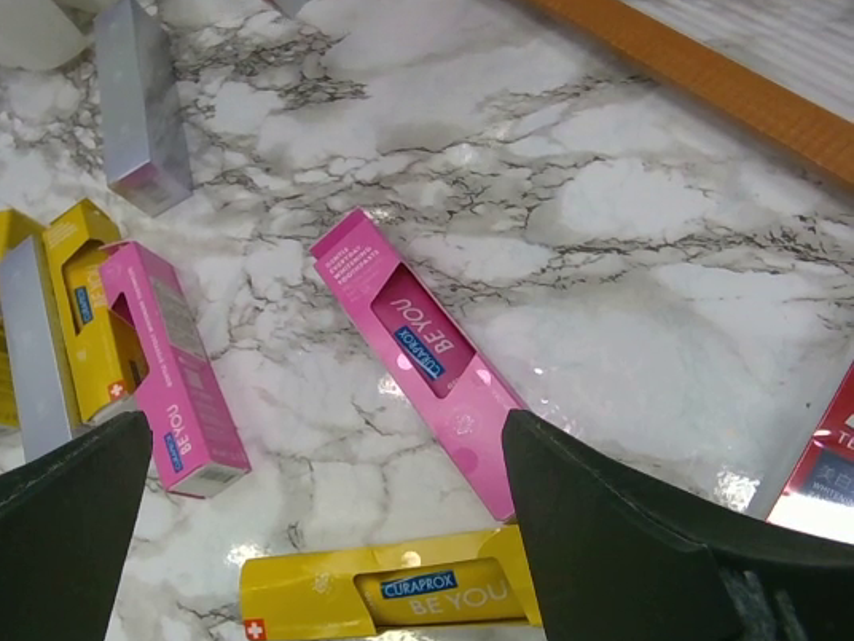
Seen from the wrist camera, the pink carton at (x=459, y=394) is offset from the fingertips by 5.4 cm to the right.
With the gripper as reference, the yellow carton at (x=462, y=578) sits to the right.
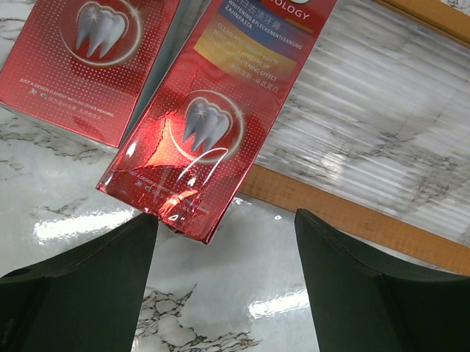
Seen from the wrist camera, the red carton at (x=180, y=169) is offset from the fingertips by 1.9 cm to the left.
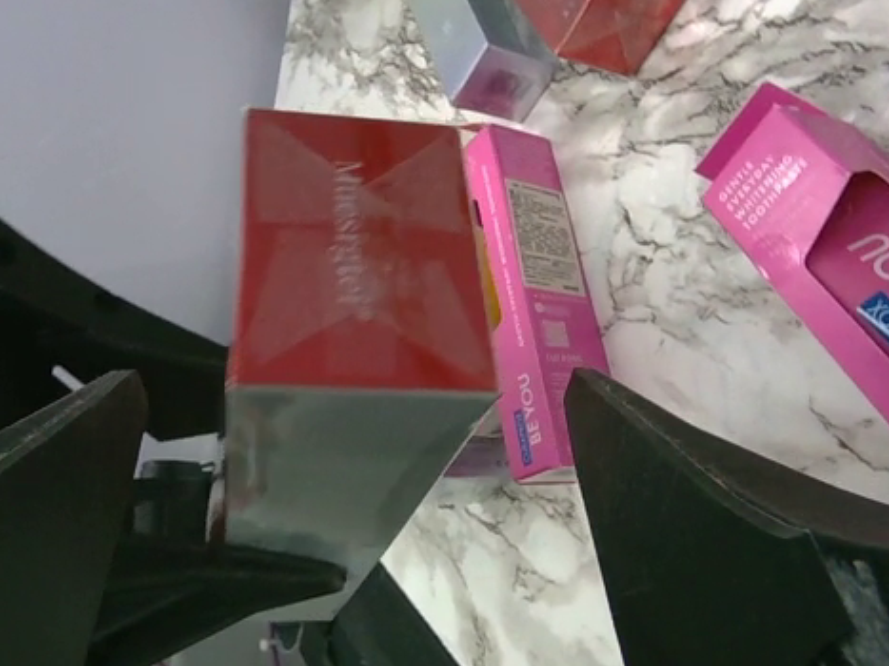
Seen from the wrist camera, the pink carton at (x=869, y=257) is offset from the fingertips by 13.6 cm to the right.
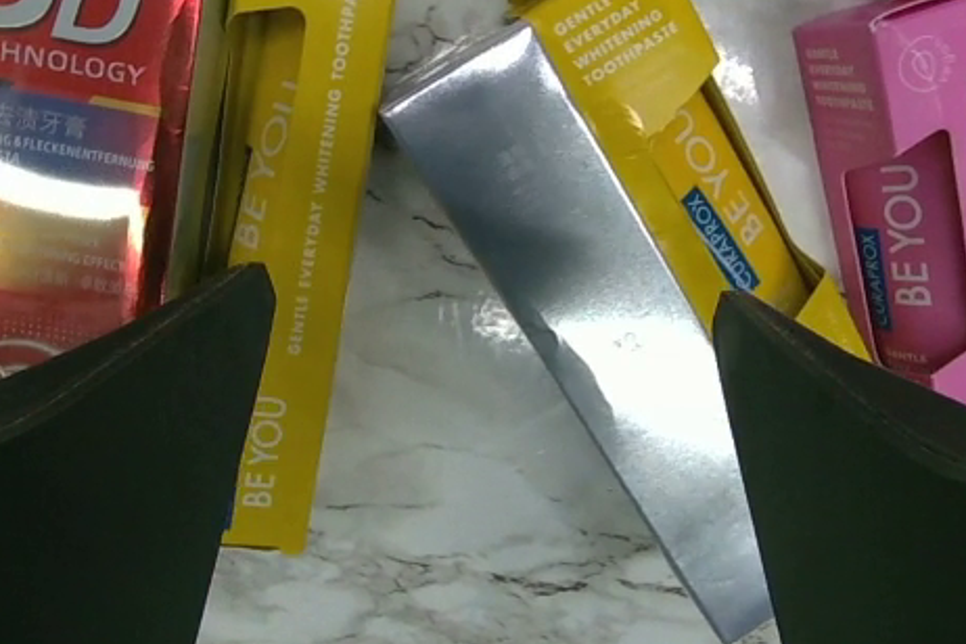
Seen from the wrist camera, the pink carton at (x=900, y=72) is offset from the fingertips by 9.9 cm to the right.
